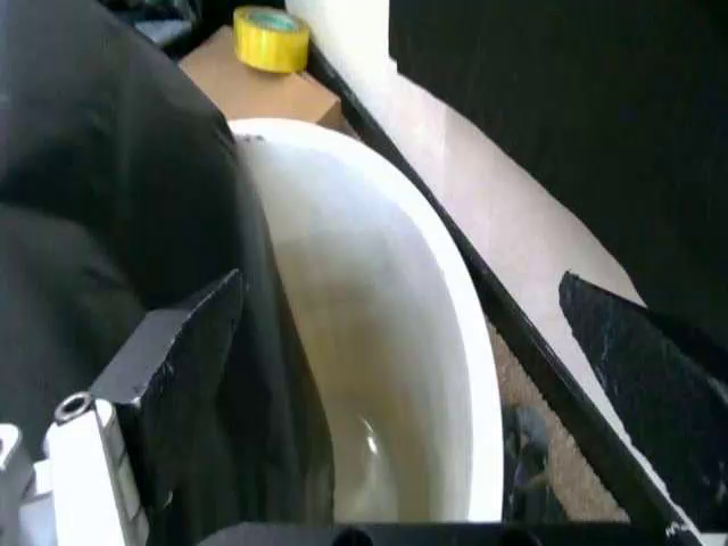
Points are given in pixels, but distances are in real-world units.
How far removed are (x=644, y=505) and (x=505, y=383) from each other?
14.0 cm

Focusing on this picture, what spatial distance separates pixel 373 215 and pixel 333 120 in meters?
0.395

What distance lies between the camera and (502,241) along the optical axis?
0.375 meters

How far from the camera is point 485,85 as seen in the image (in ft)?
0.787

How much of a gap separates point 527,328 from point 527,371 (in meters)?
0.043

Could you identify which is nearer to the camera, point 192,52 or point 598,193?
point 598,193

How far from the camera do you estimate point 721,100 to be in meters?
0.137

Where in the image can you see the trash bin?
(387, 329)

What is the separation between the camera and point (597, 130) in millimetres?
184

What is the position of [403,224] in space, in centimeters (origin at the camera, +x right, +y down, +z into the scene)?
(2.2, -1.9, 19.0)

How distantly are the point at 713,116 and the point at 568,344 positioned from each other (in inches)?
9.06

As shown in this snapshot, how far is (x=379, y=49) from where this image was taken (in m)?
0.452

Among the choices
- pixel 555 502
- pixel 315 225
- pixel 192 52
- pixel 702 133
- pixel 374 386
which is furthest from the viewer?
pixel 192 52

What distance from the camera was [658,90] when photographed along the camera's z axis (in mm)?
153

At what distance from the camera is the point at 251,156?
22.6 cm

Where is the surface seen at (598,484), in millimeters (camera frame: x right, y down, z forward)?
(235, 154, 359)

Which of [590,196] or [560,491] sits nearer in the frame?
[590,196]

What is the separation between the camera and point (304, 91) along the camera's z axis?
0.568 metres
